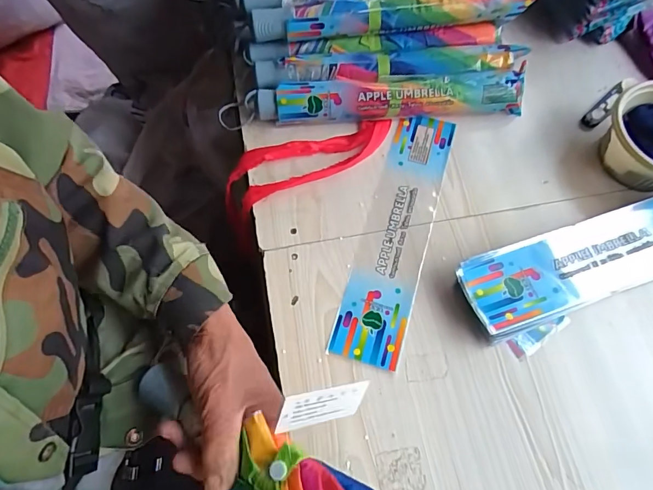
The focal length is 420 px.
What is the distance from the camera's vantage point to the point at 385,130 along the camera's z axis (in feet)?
1.800

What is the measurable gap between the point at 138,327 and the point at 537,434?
0.411 m

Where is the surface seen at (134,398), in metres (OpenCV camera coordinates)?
(-0.174, 0.139, 0.377)

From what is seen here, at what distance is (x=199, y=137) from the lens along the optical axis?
872mm

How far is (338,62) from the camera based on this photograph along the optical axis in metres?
0.533

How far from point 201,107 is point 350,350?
0.654 meters

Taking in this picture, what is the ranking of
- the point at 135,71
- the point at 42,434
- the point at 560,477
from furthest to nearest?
the point at 135,71 > the point at 560,477 > the point at 42,434

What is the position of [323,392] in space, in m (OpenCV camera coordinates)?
(-0.002, 0.111, 0.313)

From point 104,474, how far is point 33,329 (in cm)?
17.7

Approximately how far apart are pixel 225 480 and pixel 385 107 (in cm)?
44.0

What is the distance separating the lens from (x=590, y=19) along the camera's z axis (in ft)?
1.857

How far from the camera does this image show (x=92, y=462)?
34.5 centimetres

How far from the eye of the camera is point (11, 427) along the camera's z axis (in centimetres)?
24.3

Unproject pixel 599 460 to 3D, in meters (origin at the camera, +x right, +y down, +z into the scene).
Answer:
(0.268, 0.212, 0.409)

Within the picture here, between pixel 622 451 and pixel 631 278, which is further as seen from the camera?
pixel 631 278

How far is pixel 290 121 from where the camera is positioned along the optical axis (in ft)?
1.762

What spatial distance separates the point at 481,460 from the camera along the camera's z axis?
40.8cm

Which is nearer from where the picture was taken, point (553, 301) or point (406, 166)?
point (553, 301)

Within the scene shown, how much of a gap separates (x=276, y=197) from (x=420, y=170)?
187 millimetres

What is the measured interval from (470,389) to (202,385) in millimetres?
274

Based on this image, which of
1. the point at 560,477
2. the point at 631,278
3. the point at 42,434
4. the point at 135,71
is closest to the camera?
the point at 42,434

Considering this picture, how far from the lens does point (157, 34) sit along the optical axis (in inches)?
34.01

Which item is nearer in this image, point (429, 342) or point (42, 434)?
point (42, 434)
